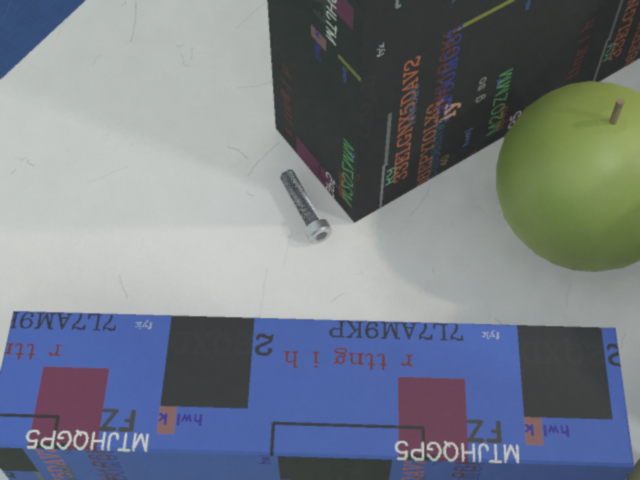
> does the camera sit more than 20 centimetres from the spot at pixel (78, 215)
Yes
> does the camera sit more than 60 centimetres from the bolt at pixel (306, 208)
No
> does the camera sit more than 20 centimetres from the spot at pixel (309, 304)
Yes
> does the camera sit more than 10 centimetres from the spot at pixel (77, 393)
Yes
